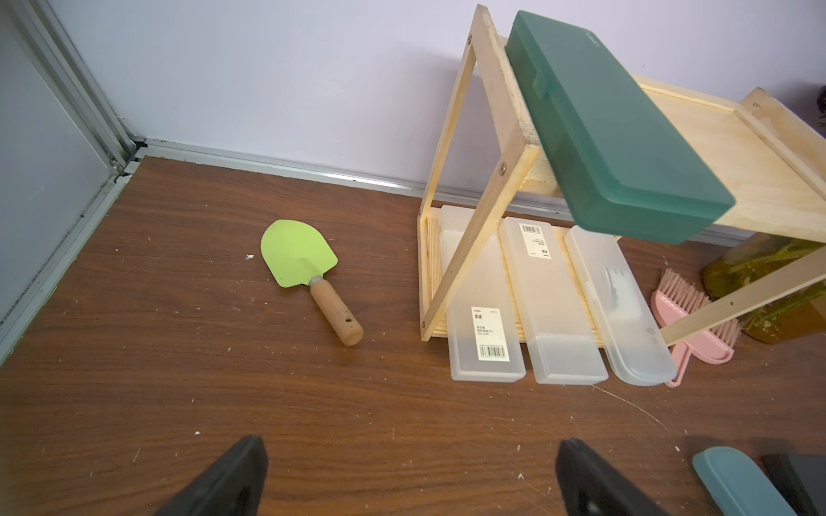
The gripper must shift which way to line up with the white paper label at (491, 346), left or right?
I'd say right.
The gripper must shift which way to line up with the green spatula at (297, 251), left or right?
I'd say left.
The gripper must shift which way to line up with the green case at (641, 188), left or right?
I'd say right.
